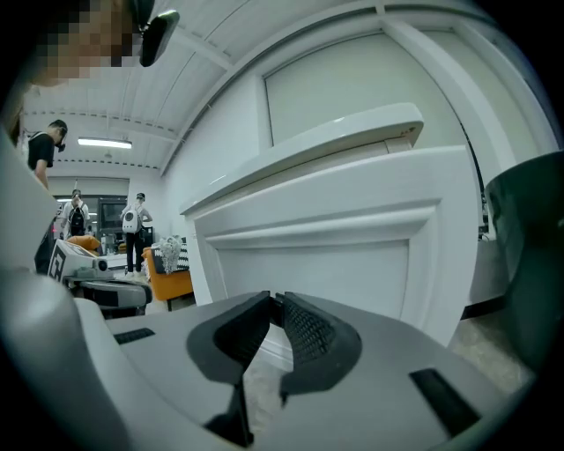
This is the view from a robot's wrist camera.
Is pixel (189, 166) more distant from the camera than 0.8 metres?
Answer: yes
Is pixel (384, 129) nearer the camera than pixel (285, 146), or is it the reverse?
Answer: pixel (384, 129)
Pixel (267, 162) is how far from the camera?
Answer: approx. 0.291 metres
